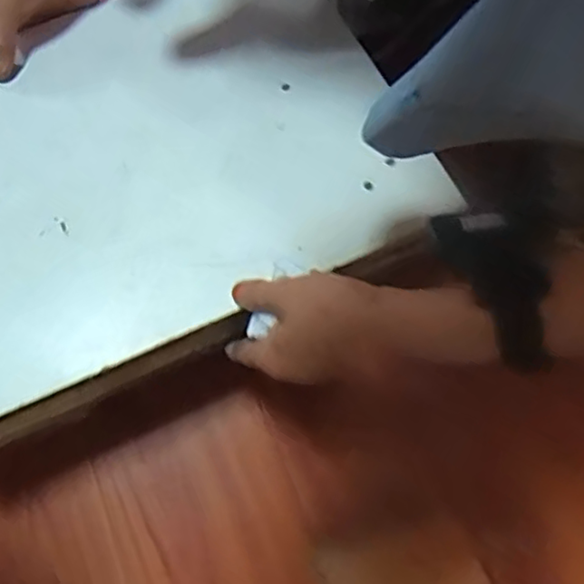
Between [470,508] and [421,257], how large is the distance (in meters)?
0.259

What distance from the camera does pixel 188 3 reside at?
511 mm

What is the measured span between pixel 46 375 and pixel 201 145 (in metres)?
0.208

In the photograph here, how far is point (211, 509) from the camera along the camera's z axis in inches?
22.30

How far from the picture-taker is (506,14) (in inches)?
10.27

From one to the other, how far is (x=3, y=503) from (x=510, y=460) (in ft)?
1.545

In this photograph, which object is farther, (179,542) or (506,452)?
(506,452)

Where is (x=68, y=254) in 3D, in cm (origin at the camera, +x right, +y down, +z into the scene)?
(-16.4, -2.8, 43.6)

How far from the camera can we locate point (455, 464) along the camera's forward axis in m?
0.611

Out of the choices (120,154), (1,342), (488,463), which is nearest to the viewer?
(1,342)

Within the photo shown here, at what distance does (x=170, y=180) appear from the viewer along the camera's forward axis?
463mm

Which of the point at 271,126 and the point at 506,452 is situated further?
the point at 506,452

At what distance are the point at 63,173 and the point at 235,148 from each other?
13.6cm

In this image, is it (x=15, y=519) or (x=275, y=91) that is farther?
(x=15, y=519)

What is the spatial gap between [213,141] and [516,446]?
15.55 inches

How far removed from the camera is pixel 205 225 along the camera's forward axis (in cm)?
46.0

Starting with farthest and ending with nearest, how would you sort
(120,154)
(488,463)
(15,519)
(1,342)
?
1. (488,463)
2. (15,519)
3. (120,154)
4. (1,342)

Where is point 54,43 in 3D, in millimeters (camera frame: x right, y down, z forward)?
(-199, -209, 492)

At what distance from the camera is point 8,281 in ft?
1.408

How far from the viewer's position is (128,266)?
0.438 m

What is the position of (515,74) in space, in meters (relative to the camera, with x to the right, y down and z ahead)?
(0.092, -0.092, 0.275)

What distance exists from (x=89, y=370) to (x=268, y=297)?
0.132 meters

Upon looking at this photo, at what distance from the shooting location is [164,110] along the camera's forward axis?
0.483 meters
